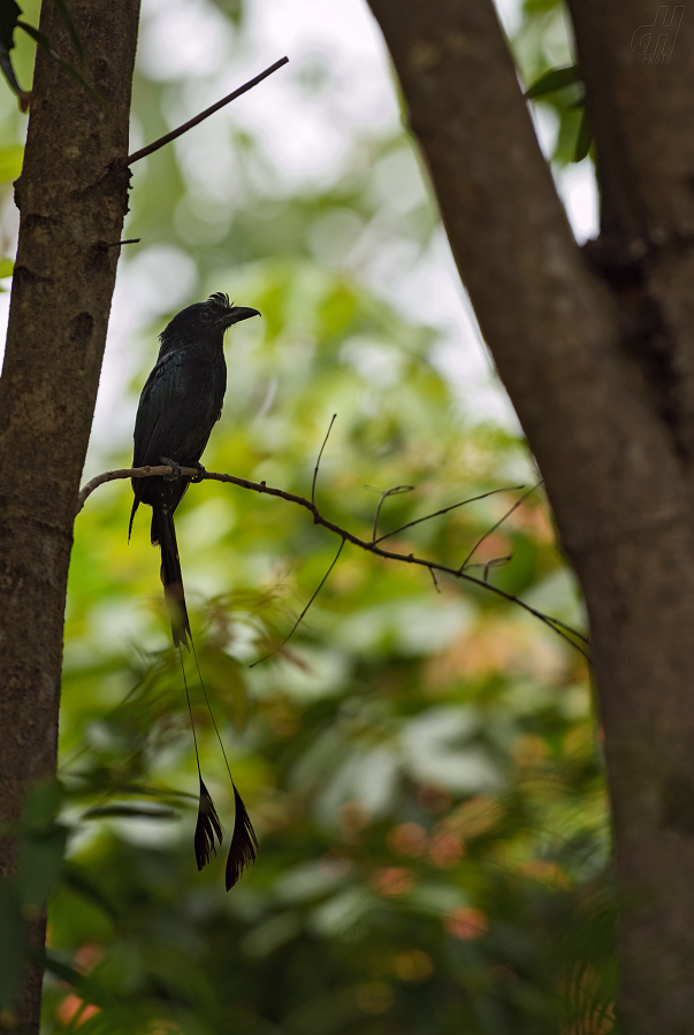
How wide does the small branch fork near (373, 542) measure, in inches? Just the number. 6.9
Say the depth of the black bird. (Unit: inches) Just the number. 50.9
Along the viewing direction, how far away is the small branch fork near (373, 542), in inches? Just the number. 43.5
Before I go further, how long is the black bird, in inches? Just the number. 22.9
